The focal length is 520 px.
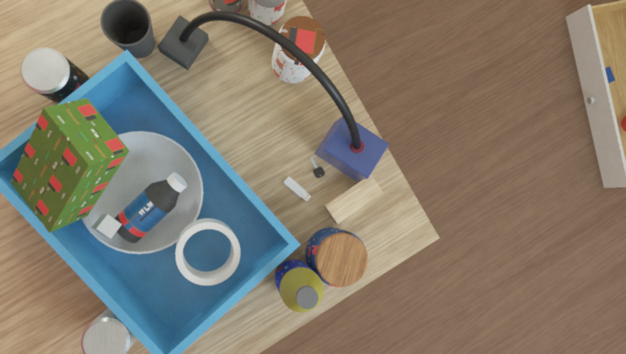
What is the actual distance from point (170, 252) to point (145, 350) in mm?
164

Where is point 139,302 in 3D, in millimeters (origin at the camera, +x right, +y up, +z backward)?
(-275, -199, -818)

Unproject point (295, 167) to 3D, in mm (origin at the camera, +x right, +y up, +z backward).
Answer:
(-30, 16, -896)

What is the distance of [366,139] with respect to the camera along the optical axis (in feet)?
2.688

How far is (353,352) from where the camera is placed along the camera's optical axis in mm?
1756

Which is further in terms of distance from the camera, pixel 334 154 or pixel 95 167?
pixel 334 154

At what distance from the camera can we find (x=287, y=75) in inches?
33.39

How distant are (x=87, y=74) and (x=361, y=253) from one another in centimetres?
53.3

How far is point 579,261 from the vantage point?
1890 millimetres

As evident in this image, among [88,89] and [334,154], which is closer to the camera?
[88,89]

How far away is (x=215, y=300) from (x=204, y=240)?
0.327 feet

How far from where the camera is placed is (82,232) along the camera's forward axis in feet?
2.750

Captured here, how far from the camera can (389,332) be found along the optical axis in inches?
69.93

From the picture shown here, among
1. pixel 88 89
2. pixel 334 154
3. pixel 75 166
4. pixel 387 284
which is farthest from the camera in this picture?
pixel 387 284

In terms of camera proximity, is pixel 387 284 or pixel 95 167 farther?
pixel 387 284

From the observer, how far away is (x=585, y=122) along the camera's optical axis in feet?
6.280

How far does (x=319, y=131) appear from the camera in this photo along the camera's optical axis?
0.905m

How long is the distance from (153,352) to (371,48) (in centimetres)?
134.9

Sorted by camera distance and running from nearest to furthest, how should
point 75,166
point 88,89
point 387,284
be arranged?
point 75,166 < point 88,89 < point 387,284

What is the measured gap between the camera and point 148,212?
0.784 metres

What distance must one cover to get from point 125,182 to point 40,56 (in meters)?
0.228

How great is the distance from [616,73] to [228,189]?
1703 millimetres

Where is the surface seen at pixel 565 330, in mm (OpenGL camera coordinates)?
(915, -557, -1872)
